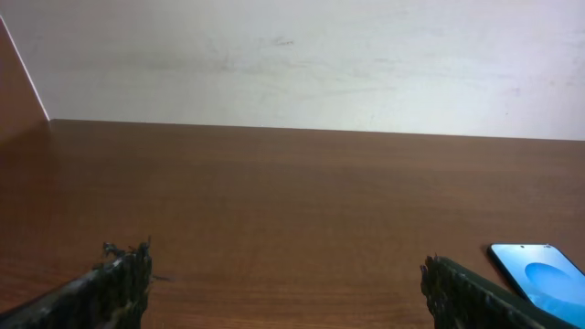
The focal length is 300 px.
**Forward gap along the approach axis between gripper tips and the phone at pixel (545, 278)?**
around 14.6 cm

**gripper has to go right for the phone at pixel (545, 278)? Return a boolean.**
true

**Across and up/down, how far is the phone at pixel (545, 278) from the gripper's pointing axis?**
right 25.4 cm / down 16.1 cm

